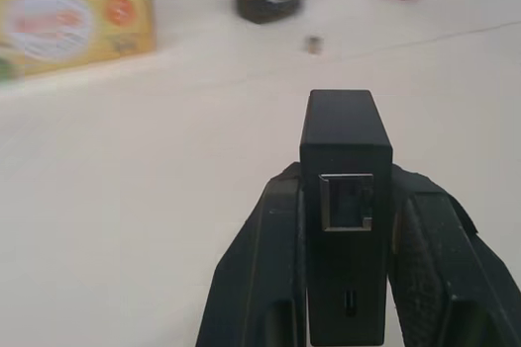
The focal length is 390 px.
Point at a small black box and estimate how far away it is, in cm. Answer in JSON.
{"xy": [346, 147], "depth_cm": 7.9}
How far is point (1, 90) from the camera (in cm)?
22.7
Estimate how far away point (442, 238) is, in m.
0.07
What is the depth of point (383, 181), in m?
0.08
